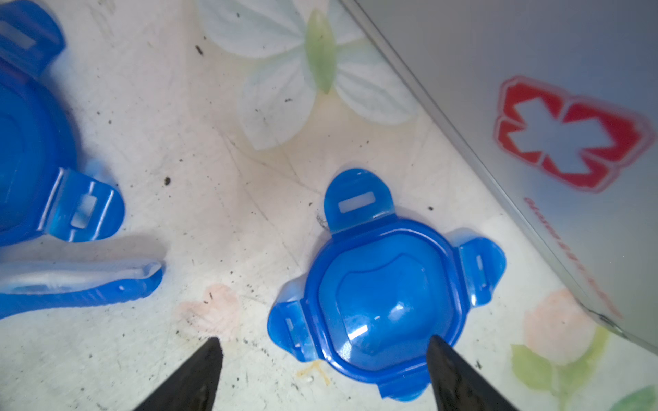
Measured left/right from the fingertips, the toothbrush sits 10 cm left.
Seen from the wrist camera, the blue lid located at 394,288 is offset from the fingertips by 4 cm right.
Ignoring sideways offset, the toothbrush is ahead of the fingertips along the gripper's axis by 2 cm.
